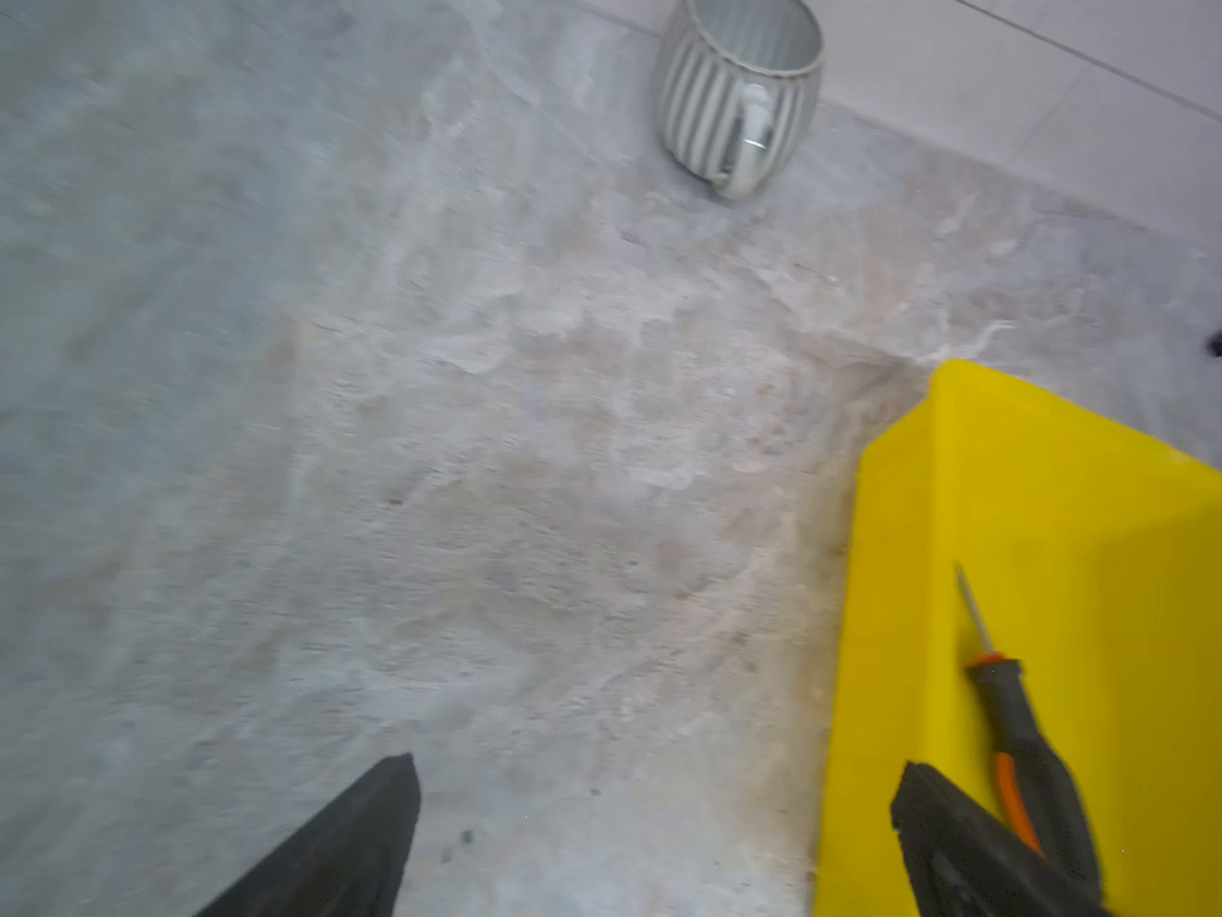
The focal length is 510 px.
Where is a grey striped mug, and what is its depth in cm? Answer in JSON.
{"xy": [736, 81], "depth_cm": 26.9}
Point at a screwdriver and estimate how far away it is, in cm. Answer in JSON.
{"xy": [1031, 775], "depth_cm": 23.5}
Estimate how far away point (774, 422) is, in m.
0.287
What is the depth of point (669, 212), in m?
0.321
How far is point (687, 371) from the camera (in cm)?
28.4
